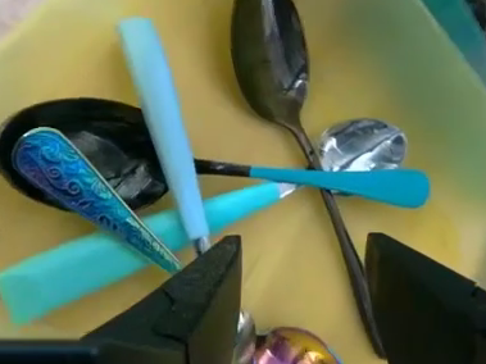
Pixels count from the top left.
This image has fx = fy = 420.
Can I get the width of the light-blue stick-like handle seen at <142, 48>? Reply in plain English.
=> Side to side, the width of the light-blue stick-like handle seen at <142, 48> is about 0.5 inches.
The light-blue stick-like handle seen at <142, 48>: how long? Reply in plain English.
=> The actual length of the light-blue stick-like handle seen at <142, 48> is close to 3.4 inches.
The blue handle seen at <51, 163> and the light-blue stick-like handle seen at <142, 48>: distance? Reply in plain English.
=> The blue handle seen at <51, 163> and the light-blue stick-like handle seen at <142, 48> sit about 2.1 inches from each other.
